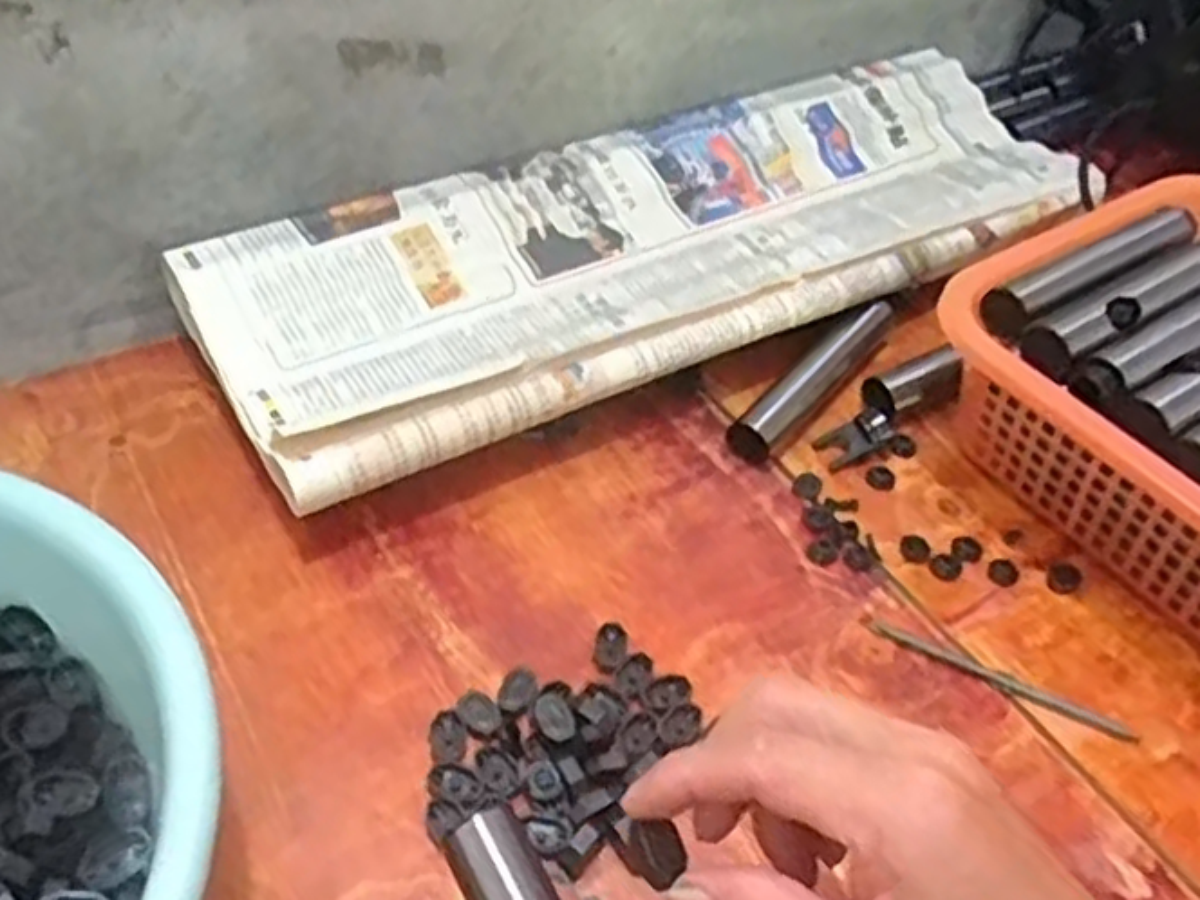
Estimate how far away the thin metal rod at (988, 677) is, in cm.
47.7
